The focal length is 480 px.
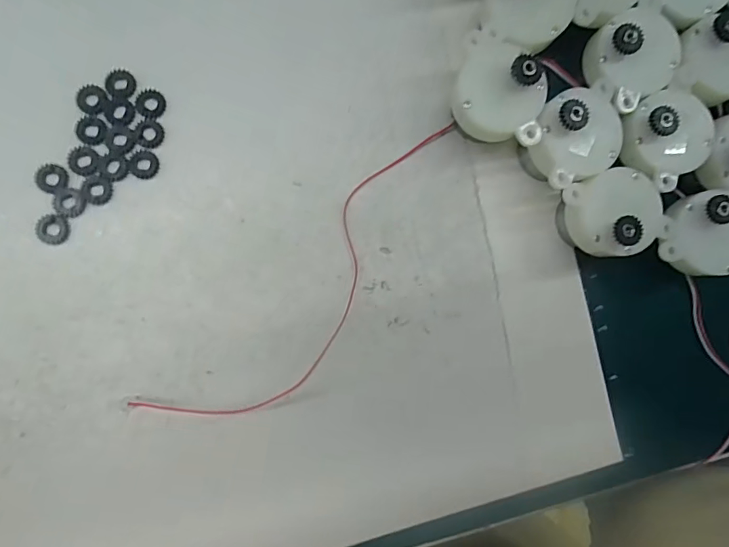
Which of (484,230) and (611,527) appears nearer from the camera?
(484,230)

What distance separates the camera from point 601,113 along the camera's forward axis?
179mm

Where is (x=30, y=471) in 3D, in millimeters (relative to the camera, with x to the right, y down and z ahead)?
(-115, 68, 166)

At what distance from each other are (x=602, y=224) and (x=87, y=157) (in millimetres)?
188

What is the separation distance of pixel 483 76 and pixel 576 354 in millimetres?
117

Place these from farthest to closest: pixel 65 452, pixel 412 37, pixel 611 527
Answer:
1. pixel 611 527
2. pixel 412 37
3. pixel 65 452

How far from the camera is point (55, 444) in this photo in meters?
0.168

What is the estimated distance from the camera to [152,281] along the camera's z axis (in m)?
0.177

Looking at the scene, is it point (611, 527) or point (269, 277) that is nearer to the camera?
point (269, 277)

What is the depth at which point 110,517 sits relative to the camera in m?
0.171

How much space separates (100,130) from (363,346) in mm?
125

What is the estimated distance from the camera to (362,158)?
190 millimetres

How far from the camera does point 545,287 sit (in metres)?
0.199

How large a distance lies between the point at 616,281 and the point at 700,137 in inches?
2.46

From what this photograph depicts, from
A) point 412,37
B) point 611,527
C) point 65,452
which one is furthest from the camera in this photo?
point 611,527

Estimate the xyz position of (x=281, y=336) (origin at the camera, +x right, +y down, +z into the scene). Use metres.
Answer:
(-0.031, 0.024, 0.182)

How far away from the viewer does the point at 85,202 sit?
17.4 centimetres

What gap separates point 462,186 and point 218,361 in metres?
0.117

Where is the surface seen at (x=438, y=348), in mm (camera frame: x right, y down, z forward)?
(29, 30, 189)

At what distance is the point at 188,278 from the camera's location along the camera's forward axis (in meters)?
0.180

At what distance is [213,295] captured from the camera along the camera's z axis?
0.593 feet
